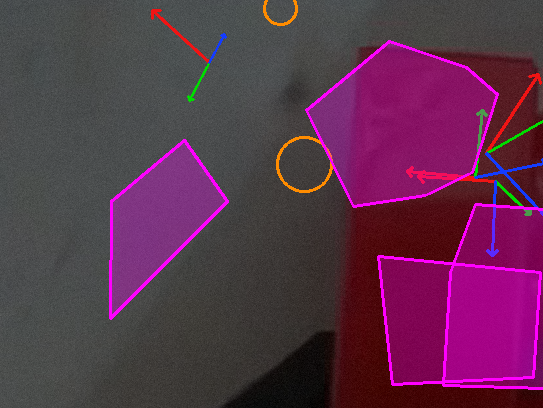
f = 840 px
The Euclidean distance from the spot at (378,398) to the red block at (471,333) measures 1.1 cm.
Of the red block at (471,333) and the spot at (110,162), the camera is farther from the spot at (110,162).
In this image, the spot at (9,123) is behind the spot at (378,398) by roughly 4.1 cm.
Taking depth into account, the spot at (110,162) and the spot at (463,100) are 5.6 cm apart.
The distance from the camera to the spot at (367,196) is 8.5 cm.
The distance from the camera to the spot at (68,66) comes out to 12.4 cm.
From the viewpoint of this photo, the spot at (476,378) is 8.1 cm away.
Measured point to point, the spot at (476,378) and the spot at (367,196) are 2.1 cm apart.
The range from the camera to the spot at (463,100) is 8.5 cm.
